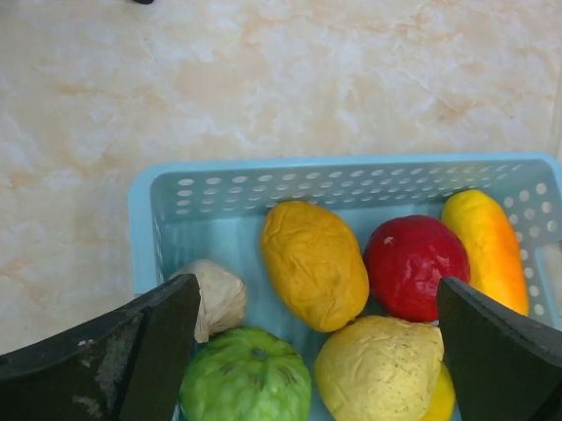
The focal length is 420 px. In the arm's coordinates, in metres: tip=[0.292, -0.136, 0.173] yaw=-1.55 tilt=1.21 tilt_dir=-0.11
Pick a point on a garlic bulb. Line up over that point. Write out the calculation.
Garlic bulb: at (222, 307)
Where the gripper would land: (250, 322)
Offset right in the image ≈ -0.018 m
Offset up in the image ≈ 0.007 m
Image right, in the arm's axes = (cos(yaw), sin(yaw)) = (cos(-1.55), sin(-1.55)) = (0.021, -1.000)
Image up, in the arm's axes = (-sin(yaw), cos(yaw)) = (1.000, 0.021)
Move = offset right × image right + offset up × image up = -0.018 × (0.021, -1.000) + 0.007 × (1.000, 0.021) = (0.007, 0.018) m
Goal = tip + move = (0.292, -0.136) + (0.007, 0.018) = (0.299, -0.118) m
Length of the move = √(0.007² + 0.018²) = 0.019 m
Lined up before moving (within 0.02 m)? 0.019 < 0.02, so yes
